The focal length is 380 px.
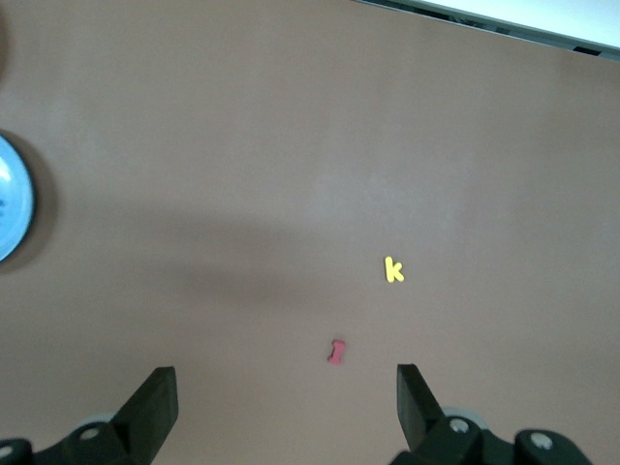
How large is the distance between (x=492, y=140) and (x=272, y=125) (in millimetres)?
291

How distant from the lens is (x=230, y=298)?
1.637 feet

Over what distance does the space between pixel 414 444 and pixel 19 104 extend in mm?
599

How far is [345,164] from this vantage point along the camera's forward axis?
493 mm

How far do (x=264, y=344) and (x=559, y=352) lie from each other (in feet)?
1.321

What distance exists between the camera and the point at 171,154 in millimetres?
489

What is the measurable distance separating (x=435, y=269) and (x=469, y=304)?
67 millimetres

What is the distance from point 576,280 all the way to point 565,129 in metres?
0.204

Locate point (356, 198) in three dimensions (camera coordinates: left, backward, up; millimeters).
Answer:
(-58, -495, 47)

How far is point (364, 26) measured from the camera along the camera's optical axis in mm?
484

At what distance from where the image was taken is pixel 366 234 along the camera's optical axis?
497 mm

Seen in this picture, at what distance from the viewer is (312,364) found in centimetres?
50.5

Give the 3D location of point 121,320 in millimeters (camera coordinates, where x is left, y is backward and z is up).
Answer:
(255, -498, -115)

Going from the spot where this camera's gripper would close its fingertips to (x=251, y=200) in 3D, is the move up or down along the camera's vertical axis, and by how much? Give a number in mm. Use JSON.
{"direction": "up", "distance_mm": 104}

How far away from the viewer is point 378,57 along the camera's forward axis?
486 millimetres

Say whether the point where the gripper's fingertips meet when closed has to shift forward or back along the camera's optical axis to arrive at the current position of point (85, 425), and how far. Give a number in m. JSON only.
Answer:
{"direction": "back", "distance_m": 0.059}

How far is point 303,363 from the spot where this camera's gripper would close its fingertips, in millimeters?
359

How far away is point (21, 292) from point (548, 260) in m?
0.708

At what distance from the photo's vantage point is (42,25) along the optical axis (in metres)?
0.479

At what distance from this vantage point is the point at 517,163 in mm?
495

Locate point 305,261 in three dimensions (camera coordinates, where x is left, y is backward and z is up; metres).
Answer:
(0.008, -0.498, -0.036)

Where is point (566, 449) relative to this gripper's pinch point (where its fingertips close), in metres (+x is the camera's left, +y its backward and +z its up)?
(-0.074, 0.072, 0.006)
